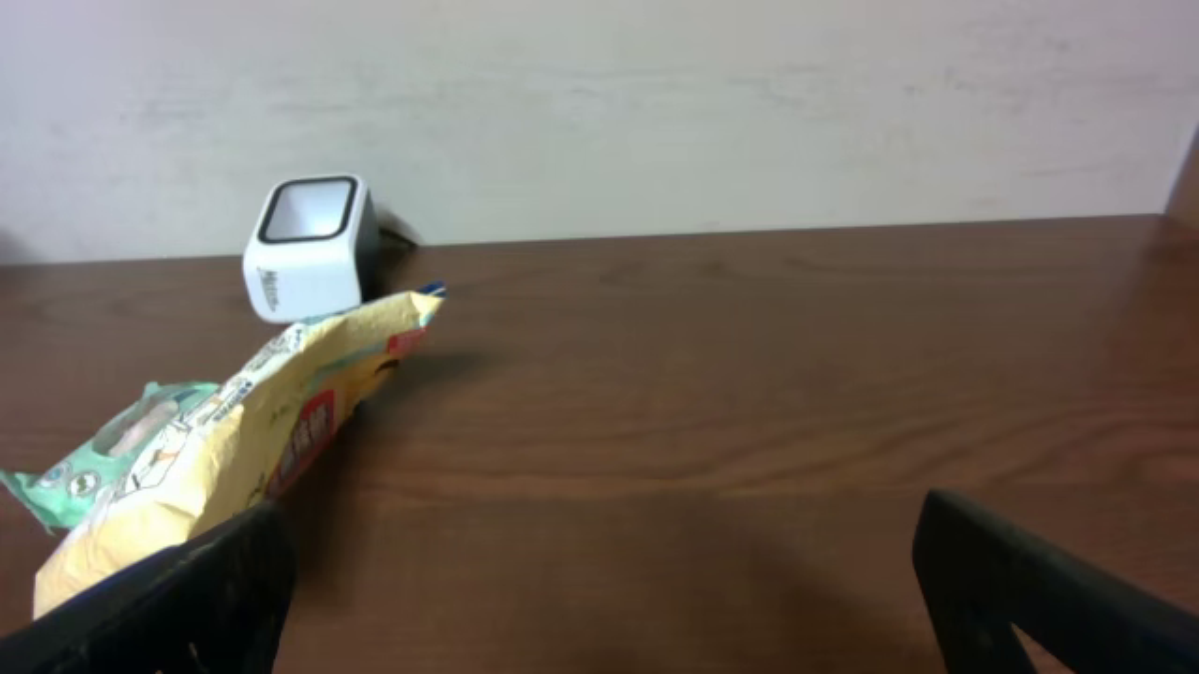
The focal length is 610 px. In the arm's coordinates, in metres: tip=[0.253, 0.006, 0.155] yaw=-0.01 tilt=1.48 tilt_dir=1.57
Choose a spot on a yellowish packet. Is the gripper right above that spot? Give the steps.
Yellowish packet: at (235, 448)
Going straight down, the gripper lands: below the image
Gap right in the image ≈ -0.151 m
Gap up in the image ≈ 0.122 m
Image right, in the arm's axes = (cos(yaw), sin(yaw)) = (cos(-0.01), sin(-0.01)) = (1.000, -0.010)
Image up, in the arm's axes = (-sin(yaw), cos(yaw)) = (0.010, 1.000)
Move = gap right × image right + gap up × image up = -0.151 × (1.000, -0.010) + 0.122 × (0.010, 1.000) = (-0.150, 0.124) m
New position = tip + move = (0.253, 0.006) + (-0.150, 0.124) = (0.103, 0.130) m
Distance to move = √((-0.150)² + 0.124²) = 0.195 m
Lined up (within 0.02 m)? 0.195 ≥ 0.02, so no
